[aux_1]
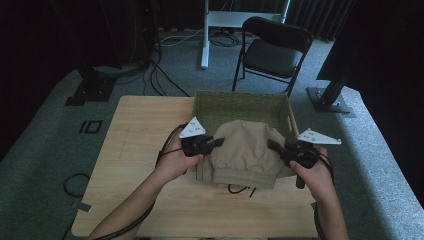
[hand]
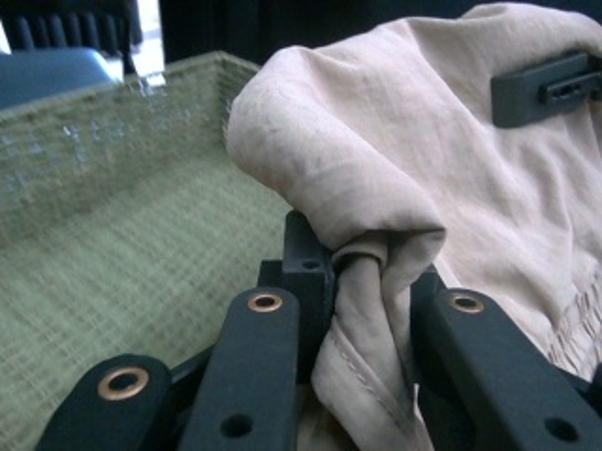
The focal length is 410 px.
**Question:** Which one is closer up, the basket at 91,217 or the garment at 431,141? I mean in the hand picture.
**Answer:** garment

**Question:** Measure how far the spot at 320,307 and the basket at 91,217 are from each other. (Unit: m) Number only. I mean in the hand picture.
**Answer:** 0.378

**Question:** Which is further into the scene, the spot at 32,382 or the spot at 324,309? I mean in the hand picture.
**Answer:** spot at 32,382

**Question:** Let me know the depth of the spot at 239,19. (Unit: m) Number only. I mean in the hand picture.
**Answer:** 1.378

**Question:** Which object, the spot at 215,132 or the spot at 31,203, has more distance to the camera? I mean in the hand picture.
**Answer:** spot at 215,132

